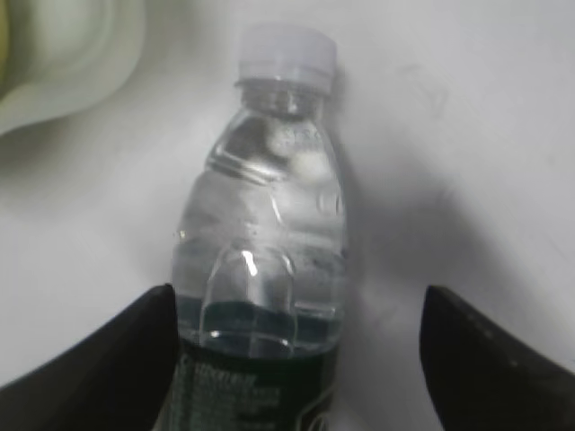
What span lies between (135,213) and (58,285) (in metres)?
0.044

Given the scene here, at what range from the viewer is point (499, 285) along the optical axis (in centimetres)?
17.6

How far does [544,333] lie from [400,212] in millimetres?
74

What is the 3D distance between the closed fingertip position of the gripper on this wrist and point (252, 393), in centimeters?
2.2

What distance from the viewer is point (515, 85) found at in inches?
6.70

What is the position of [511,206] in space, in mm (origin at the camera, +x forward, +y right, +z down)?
(174, 87, 3)

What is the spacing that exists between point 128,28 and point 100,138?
0.044m

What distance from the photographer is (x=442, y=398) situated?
10.5 centimetres

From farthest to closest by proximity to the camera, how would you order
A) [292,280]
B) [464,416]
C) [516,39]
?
[516,39]
[292,280]
[464,416]

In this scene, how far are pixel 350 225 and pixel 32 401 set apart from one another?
0.128m

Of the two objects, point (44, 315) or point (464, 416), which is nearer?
point (464, 416)

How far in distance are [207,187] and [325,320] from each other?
0.185ft

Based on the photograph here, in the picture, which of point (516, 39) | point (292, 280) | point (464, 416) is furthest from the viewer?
point (516, 39)

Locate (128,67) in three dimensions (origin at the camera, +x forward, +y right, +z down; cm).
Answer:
(17.3, -6.2, -5.1)

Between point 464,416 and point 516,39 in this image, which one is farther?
point 516,39

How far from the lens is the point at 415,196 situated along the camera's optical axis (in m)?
0.175

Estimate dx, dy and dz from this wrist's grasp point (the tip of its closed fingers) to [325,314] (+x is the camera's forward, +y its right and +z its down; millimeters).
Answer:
(14, 9, 0)

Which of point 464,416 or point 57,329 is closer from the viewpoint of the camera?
point 464,416

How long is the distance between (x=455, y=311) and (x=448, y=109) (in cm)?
9.6

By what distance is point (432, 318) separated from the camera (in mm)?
109

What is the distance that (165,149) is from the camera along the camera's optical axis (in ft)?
0.582

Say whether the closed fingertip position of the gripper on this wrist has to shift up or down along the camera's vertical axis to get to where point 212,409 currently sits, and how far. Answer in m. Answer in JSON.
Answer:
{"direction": "down", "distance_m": 0.023}

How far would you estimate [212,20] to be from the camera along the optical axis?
173 mm

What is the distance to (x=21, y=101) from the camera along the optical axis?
14.3 cm

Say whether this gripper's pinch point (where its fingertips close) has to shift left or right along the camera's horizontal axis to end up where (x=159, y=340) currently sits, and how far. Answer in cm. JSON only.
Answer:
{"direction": "left", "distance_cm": 3.3}

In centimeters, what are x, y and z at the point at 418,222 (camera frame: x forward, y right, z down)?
(17.5, 5.2, 1.0)

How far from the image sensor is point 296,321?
0.128 meters
